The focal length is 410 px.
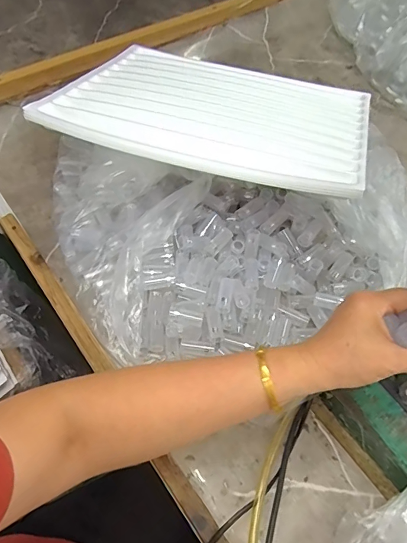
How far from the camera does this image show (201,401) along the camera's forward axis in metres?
0.319

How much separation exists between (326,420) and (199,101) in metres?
0.430

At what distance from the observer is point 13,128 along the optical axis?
27.26 inches

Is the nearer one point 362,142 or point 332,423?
point 332,423

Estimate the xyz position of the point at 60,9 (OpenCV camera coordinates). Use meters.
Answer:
(-0.304, -0.555, 0.861)

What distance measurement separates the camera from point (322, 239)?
0.543 m

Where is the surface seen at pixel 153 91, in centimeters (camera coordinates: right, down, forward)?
(-6.8, -24.4, 55.4)

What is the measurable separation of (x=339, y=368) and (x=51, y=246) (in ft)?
1.369

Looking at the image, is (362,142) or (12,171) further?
(12,171)

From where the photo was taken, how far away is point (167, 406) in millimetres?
313

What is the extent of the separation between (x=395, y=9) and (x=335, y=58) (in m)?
0.127

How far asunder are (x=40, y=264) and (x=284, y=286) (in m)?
0.313

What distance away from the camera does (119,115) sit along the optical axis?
50.3 centimetres

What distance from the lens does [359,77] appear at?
31.49 inches

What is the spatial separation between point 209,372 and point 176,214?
0.808 feet

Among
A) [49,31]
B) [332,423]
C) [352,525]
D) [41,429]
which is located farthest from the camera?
[49,31]

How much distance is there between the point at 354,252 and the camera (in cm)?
53.2

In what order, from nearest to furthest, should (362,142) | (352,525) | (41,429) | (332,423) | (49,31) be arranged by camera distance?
(41,429), (352,525), (332,423), (362,142), (49,31)

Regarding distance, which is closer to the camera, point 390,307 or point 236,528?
point 390,307

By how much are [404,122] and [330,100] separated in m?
0.217

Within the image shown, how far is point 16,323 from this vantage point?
28.13 inches

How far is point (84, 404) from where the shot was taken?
0.303 m

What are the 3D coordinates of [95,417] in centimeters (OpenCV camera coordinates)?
(-8.0, 10.8, 30.0)
